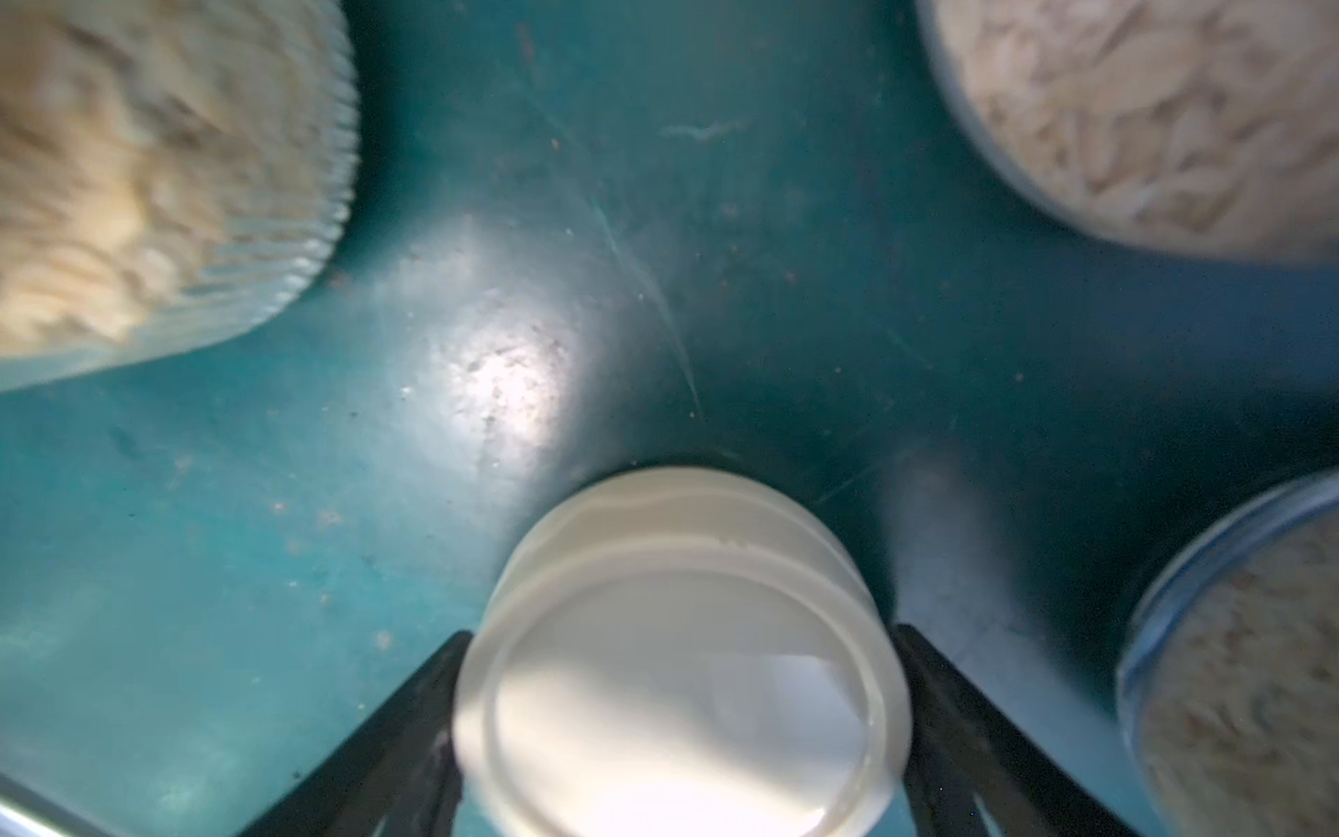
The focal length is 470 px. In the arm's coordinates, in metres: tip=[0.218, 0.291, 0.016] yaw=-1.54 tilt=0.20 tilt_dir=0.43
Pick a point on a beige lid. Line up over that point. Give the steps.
Beige lid: at (680, 687)
Spot straight below the gripper: (673, 660)
Gap right in the picture ≈ 0.002 m
Gap up in the picture ≈ 0.011 m (as if seen from straight overhead; perspective puts the point's pixel below the landing spot)
Picture right, in the arm's axes = (cos(yaw), sin(yaw)) = (cos(-1.54), sin(-1.54)) = (0.031, -1.000)
Picture up, in the arm's axes = (-sin(yaw), cos(yaw)) = (1.000, 0.031)
Move = gap right × picture right + gap up × picture up = 0.002 × (0.031, -1.000) + 0.011 × (1.000, 0.031) = (0.011, -0.002) m
New position = tip + move = (0.218, 0.291) + (0.011, -0.002) = (0.229, 0.289) m
Length of the move = √(0.011² + (-0.002)²) = 0.011 m
Lined up already (within 0.02 m)? 0.011 < 0.02, so yes
